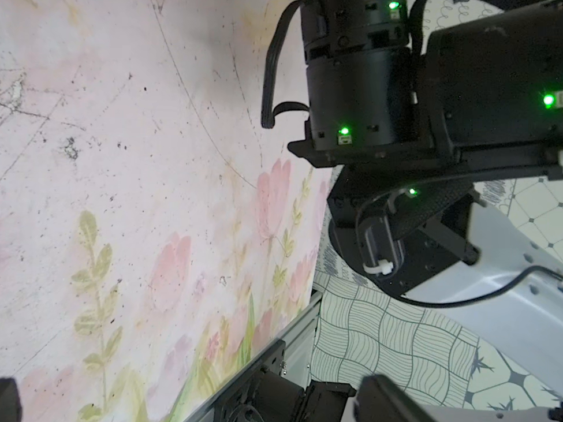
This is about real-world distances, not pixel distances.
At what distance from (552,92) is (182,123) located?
218 millimetres

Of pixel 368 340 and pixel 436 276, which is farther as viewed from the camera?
pixel 368 340

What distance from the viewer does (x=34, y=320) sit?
0.207 meters

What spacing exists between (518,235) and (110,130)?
0.259 meters

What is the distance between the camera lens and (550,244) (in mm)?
707

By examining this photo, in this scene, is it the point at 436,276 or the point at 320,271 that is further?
the point at 320,271

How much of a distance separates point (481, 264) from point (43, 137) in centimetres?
25.2

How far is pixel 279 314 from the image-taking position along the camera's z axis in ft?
2.045

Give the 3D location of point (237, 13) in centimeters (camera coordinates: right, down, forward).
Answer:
(-4.1, -16.6, 33.8)

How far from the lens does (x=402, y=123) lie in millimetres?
222

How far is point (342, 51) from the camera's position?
21.6cm

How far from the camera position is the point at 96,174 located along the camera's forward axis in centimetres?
22.6

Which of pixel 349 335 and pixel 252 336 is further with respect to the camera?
pixel 349 335

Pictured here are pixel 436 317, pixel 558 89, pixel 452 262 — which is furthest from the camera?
pixel 436 317

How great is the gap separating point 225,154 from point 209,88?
0.068 metres

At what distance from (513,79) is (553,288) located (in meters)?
0.132

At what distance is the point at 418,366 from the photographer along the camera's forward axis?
2.625 ft

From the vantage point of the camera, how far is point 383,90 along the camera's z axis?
215 mm

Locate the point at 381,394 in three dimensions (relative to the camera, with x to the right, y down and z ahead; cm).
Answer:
(2.0, 3.8, 9.7)

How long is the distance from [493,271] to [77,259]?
0.802 feet

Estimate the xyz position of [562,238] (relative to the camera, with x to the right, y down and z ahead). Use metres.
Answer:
(0.401, 0.034, 0.700)

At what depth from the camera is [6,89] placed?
0.528 feet

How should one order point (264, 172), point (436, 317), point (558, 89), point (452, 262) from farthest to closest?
point (436, 317)
point (264, 172)
point (452, 262)
point (558, 89)
